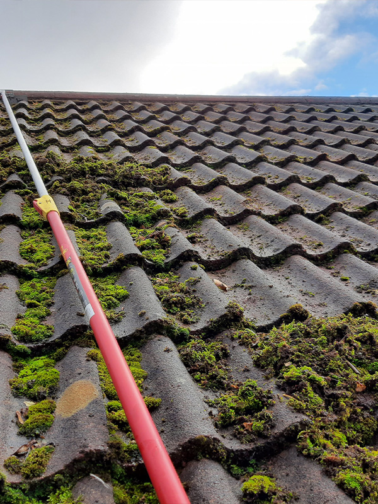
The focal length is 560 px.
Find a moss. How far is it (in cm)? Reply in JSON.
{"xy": [245, 411], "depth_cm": 94.2}
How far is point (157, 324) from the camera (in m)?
1.083
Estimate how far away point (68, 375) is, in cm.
97.4
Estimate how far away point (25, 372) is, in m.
0.982
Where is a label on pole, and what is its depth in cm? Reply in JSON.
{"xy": [80, 289], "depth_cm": 107.4}
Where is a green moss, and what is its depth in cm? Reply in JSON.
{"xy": [34, 309], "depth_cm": 111.6}
